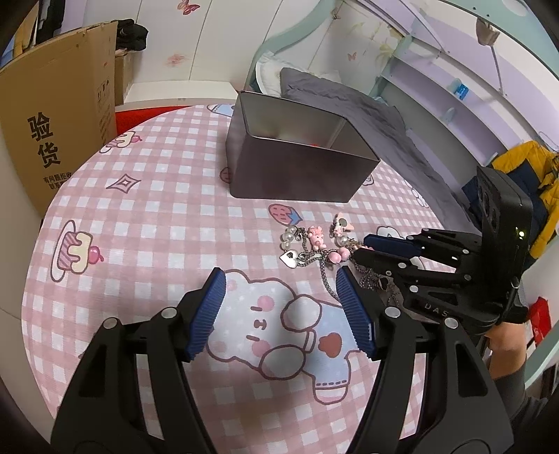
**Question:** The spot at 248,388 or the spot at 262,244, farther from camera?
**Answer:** the spot at 262,244

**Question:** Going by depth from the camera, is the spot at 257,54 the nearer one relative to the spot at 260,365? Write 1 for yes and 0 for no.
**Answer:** 0

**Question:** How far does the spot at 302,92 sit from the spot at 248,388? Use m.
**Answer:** 1.209 m

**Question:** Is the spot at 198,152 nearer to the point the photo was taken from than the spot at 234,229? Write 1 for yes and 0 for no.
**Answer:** 0

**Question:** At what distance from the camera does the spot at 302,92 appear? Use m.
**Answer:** 1.027 m

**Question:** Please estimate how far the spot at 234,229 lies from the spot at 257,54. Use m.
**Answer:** 1.341 m

